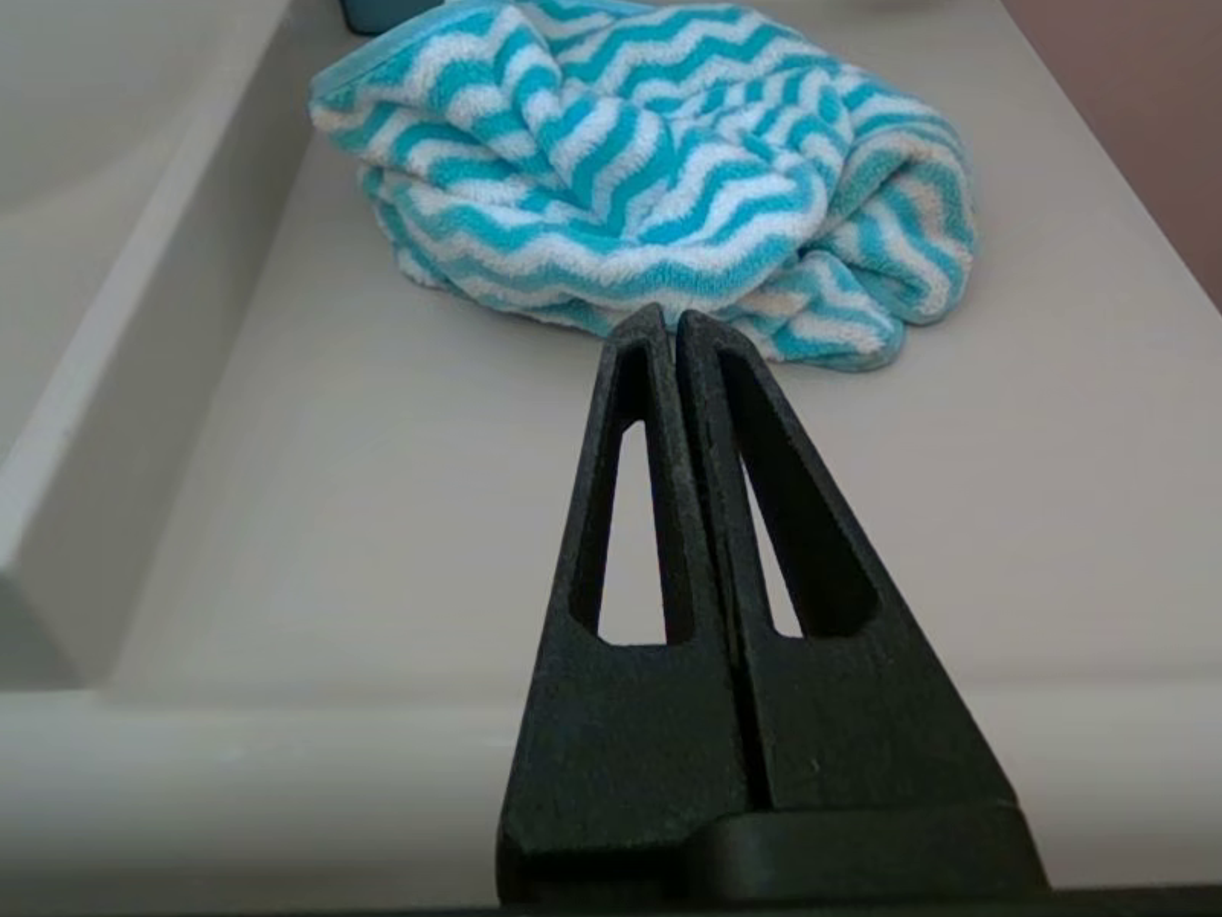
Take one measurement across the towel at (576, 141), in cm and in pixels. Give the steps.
Physical size ~ 21.7 cm
Opposite edges: (374, 38), (932, 323)
Apparent size = sqrt((932 - 374)**2 + (323 - 38)**2) = 627 px
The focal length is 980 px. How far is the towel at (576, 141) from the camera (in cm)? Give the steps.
Depth = focal length * physical size / apparent size = 980 * 21.7 / 627 = 33.9 cm
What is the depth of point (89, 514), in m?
0.282
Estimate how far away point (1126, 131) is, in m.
0.617
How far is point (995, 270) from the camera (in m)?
0.384
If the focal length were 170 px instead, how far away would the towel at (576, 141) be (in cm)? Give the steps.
Depth = focal length * physical size / apparent size = 170 * 21.7 / 627 = 5.9 cm
